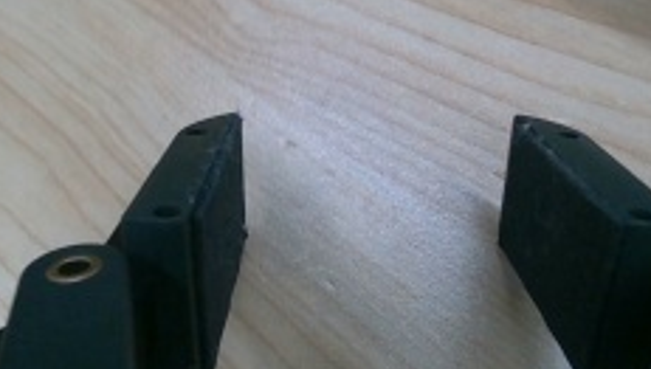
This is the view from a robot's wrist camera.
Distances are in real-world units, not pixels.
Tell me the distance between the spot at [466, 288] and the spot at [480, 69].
4.7 centimetres.
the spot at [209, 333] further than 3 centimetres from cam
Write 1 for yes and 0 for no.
1
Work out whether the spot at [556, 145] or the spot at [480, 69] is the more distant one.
The spot at [480, 69].
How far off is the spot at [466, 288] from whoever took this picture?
10.6 centimetres.
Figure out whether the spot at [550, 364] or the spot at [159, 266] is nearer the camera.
The spot at [159, 266].
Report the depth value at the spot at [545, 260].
8.5 centimetres.
